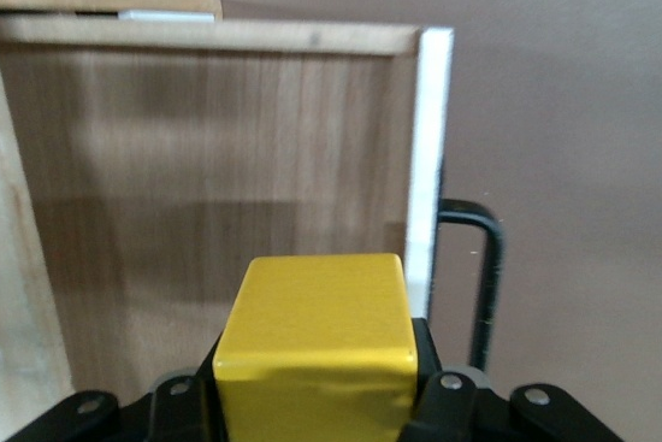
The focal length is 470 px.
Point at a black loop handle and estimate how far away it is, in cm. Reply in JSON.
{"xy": [488, 265], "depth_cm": 20.7}
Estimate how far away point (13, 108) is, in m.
0.173
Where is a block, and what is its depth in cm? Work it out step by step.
Pixel: (319, 348)
Opposite edges: (214, 355), (415, 355)
Apparent size = 415 - 214 = 201 px
Real size ≈ 5.2 cm
Depth = focal length * real size / apparent size = 470 * 5.2 / 201 = 12.2 cm
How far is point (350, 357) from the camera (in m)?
0.121
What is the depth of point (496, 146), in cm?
33.9
